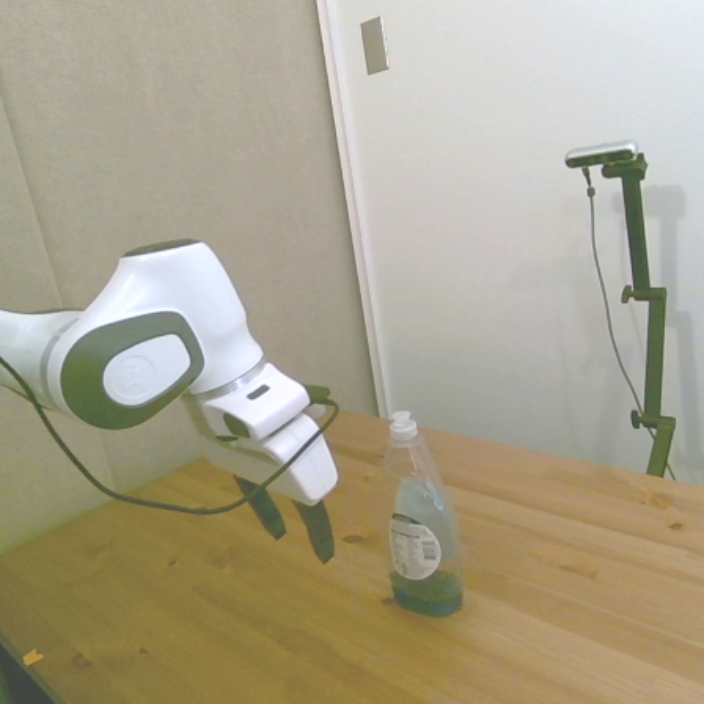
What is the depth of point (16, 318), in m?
0.545
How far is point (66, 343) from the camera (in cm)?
48.2
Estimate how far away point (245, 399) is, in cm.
55.7
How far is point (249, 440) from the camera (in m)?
0.563
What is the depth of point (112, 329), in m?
0.482
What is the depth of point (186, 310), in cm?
52.9
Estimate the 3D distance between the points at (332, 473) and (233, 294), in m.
0.187
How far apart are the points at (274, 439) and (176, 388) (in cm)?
9.3
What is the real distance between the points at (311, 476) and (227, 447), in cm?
13.0
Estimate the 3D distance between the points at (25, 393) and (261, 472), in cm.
21.8
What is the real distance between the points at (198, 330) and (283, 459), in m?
0.133
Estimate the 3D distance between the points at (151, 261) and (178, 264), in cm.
2.1
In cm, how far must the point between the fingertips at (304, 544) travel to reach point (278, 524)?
4.3
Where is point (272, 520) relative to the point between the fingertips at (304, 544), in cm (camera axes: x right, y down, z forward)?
-3.8, -2.0, 1.8
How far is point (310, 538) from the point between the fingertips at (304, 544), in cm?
5.9
